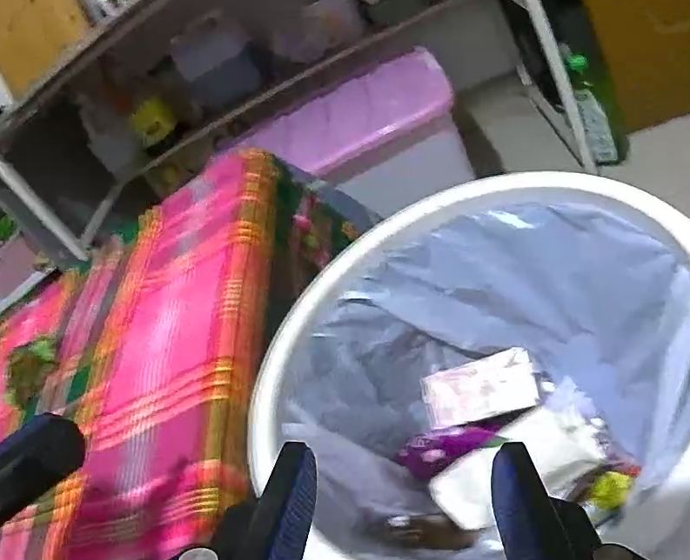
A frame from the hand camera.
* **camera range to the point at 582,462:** 25 centimeters.
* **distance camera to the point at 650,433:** 24 centimeters.
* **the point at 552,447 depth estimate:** 25 centimeters.
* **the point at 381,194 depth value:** 91 centimeters.
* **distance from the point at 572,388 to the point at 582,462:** 7 centimeters.
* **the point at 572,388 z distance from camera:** 30 centimeters.
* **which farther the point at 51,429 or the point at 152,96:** The point at 152,96.
